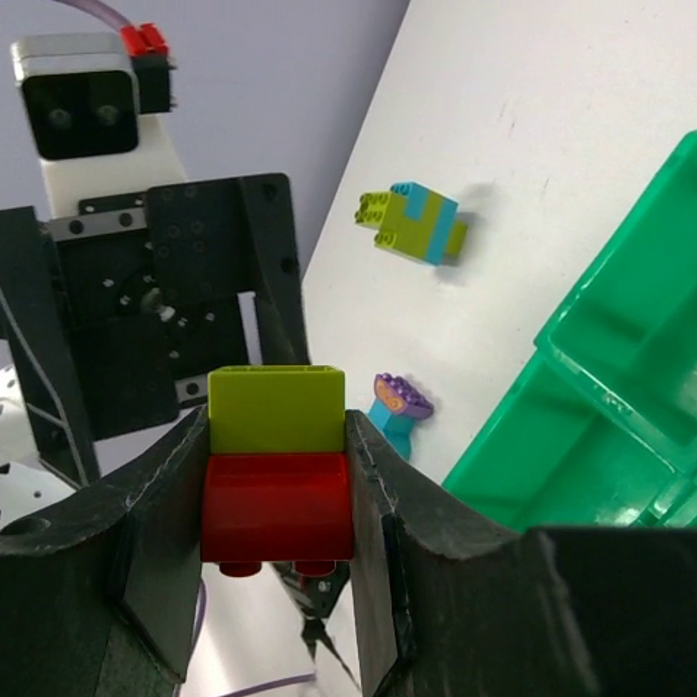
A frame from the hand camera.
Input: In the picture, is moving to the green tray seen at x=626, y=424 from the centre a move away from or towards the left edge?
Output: Away from.
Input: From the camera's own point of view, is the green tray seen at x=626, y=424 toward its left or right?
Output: Right.
